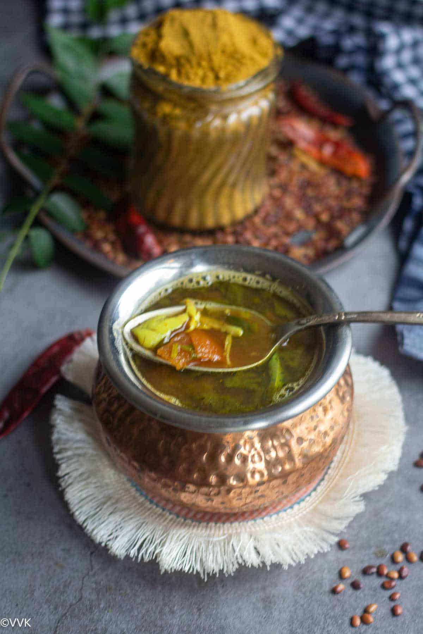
[INFO] the glass jar at (200,148) distance from viewpoint: 20in
[INFO] the white fringed mat at (226,540) distance to camera: 16in
[INFO] the hammered copper bowl at (217,440) camera range: 15in
